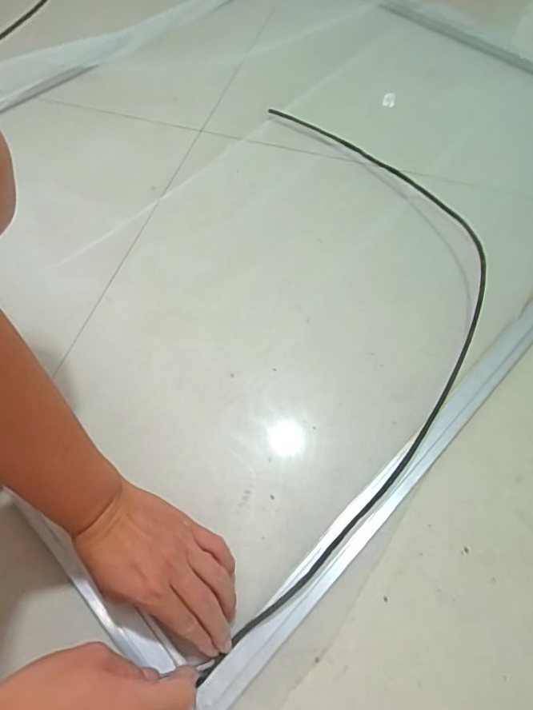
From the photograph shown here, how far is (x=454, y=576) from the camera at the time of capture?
1.279 feet

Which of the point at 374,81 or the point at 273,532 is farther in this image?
the point at 374,81

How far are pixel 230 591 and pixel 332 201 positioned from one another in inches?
18.58

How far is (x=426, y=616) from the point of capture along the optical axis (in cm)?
37.8

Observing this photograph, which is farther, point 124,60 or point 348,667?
point 124,60

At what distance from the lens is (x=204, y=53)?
0.672 m

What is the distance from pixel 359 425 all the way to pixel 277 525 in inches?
5.02

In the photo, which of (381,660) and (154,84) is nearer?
(381,660)

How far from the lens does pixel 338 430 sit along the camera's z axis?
0.452 m

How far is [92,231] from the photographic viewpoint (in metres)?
0.583

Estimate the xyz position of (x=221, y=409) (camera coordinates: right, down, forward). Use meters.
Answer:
(-0.046, 0.056, 0.461)

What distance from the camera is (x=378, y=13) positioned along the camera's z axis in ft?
2.584

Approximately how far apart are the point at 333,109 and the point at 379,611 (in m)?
0.675

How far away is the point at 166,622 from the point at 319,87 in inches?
28.87

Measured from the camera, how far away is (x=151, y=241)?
0.568m

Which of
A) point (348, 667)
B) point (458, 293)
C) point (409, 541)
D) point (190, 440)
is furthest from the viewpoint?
point (458, 293)

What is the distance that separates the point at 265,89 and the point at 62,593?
689mm

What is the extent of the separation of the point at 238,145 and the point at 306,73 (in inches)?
6.73

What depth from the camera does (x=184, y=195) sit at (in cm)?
61.0

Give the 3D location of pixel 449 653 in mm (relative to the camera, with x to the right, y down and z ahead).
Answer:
(149, 243, 366)

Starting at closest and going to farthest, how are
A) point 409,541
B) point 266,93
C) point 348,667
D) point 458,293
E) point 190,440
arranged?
1. point 348,667
2. point 409,541
3. point 190,440
4. point 458,293
5. point 266,93

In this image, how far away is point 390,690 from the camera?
354mm

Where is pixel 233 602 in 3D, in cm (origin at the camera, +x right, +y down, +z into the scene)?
(-2.6, 19.2, 34.8)
